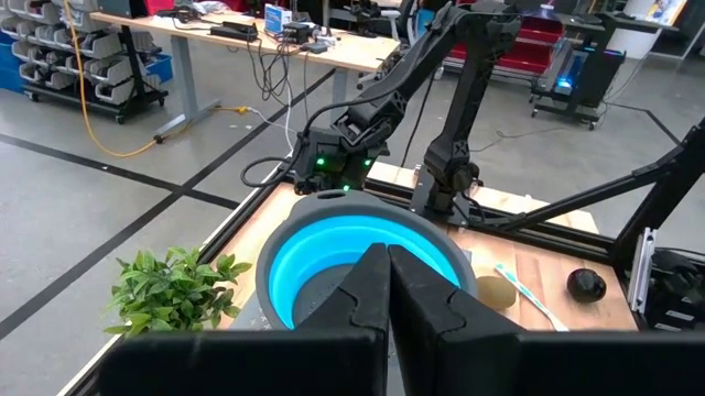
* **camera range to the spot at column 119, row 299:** 42 cm
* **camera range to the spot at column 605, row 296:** 65 cm
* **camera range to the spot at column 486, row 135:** 314 cm
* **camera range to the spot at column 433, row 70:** 54 cm
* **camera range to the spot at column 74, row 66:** 258 cm
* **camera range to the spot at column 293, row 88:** 354 cm
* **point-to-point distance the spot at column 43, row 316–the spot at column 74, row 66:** 202 cm
